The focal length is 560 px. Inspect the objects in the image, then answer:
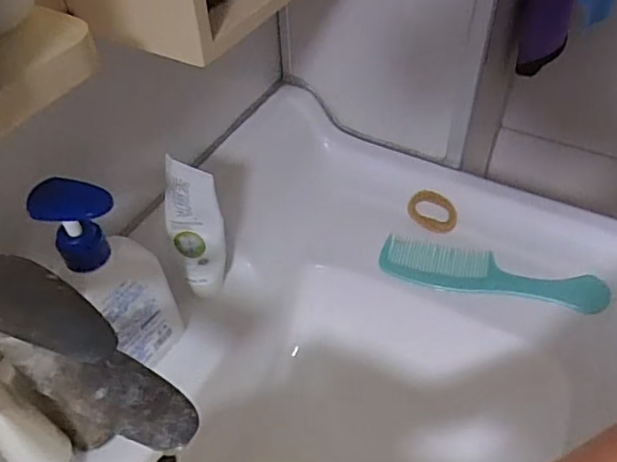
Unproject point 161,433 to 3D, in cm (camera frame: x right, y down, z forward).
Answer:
(-8.2, 11.3, 31.2)

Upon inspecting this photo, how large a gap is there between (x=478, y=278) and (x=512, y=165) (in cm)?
32.6

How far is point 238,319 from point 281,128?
0.219m

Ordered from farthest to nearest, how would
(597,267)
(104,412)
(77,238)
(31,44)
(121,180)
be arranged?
(597,267)
(121,180)
(77,238)
(104,412)
(31,44)

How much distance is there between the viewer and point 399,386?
1.813ft

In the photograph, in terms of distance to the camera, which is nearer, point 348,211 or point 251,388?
point 251,388

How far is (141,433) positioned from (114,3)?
253mm

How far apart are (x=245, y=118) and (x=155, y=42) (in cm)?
26.9

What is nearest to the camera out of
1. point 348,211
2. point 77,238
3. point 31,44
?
point 31,44

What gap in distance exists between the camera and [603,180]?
2.585 feet

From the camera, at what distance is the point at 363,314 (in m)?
0.565

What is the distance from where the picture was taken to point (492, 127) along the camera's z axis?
2.554 ft

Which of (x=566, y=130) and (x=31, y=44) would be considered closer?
(x=31, y=44)

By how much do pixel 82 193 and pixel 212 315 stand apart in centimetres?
22.2

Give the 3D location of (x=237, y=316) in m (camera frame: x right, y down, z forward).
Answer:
(-0.070, 0.084, 0.550)

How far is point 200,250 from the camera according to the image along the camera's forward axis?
500 millimetres

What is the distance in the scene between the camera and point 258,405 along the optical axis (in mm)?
543

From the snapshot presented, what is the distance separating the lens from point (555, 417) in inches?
19.92

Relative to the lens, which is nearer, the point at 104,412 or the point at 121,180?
the point at 104,412

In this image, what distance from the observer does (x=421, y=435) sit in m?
0.539

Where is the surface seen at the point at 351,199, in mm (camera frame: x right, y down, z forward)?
(48, -35, 624)

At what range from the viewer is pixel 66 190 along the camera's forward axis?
13.85 inches
